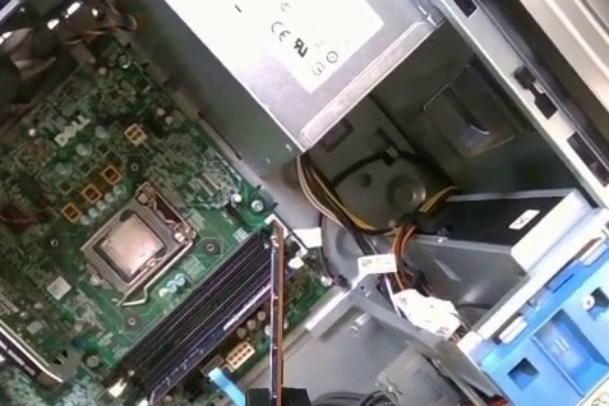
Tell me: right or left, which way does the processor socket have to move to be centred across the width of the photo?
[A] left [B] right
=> [B]
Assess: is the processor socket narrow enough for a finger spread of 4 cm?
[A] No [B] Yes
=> [A]
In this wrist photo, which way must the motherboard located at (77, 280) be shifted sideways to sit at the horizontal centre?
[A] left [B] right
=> [B]
